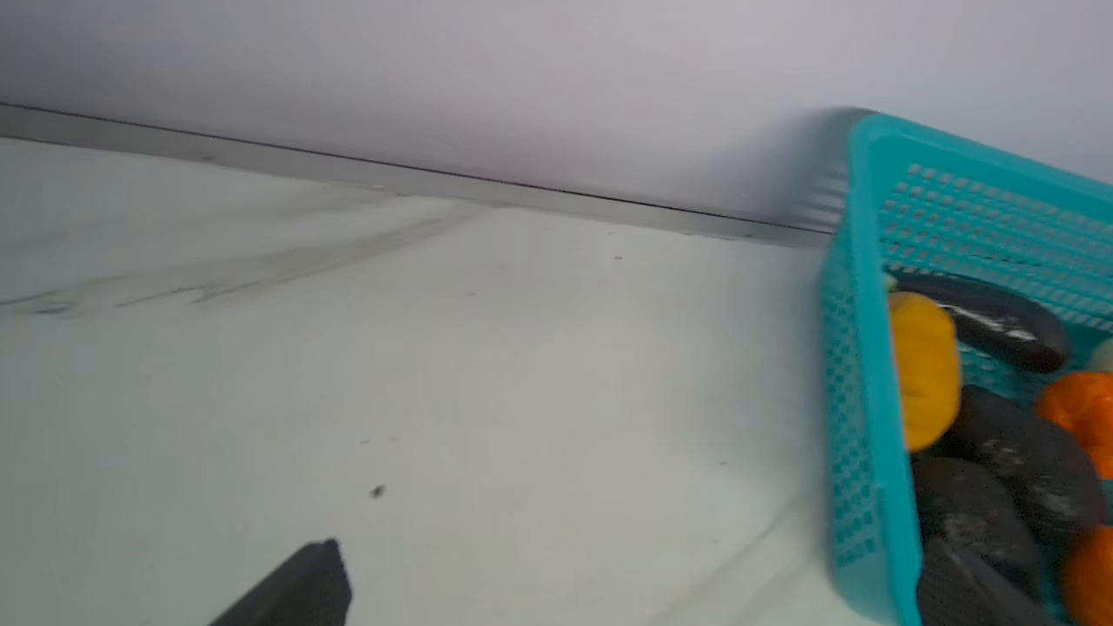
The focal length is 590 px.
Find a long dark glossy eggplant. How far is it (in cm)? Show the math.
Location: (1002, 322)
Edges: (969, 343), (996, 286)
Apparent span = sqrt((996 - 969)**2 + (343 - 286)**2) = 63 px
Physical span ~ 3.9 cm
Depth = focal length * physical span / apparent span = 590 * 3.9 / 63 = 36.5 cm
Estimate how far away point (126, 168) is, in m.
0.316
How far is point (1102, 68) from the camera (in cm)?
33.1
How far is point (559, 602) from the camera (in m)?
0.267
